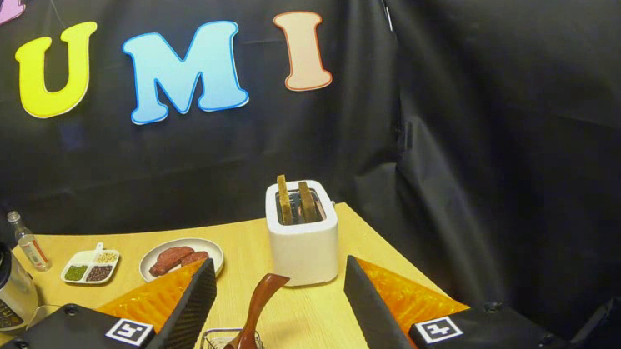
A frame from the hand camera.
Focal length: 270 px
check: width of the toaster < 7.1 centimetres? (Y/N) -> N
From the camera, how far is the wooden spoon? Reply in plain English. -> Approximately 24.1 centimetres.
